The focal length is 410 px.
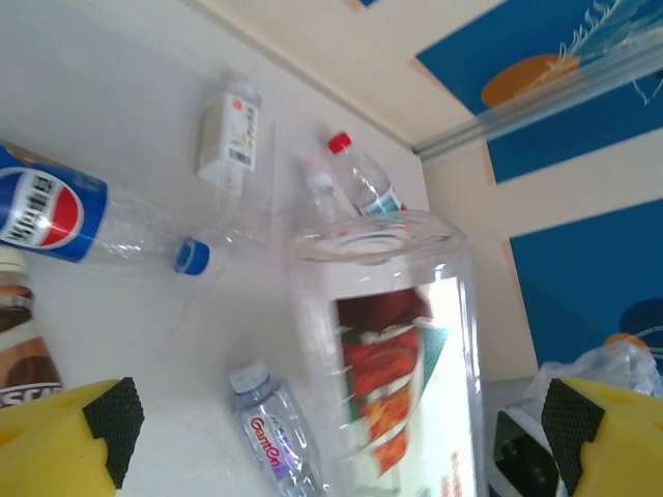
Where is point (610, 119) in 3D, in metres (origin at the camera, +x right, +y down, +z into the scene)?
(0.476, -0.219, 0.689)

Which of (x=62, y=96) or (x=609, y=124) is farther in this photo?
(x=609, y=124)

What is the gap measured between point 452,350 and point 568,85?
77.7 cm

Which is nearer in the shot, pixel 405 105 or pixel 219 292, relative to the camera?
pixel 219 292

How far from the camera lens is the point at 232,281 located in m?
0.406

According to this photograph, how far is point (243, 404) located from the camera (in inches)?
13.53

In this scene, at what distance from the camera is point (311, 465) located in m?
0.360

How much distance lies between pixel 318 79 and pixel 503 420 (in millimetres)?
568

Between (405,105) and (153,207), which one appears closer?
(153,207)

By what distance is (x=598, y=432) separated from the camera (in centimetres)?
7.5

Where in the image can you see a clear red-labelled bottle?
[383,343]

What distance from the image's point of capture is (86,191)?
268mm

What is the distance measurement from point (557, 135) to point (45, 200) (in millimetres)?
788

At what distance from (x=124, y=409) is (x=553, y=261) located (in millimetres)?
764

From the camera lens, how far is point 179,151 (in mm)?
397

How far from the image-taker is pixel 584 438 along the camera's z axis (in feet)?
0.259

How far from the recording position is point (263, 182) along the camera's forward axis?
47.6cm

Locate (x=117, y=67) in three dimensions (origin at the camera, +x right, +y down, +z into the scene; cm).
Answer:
(-19.6, -16.4, 36.8)
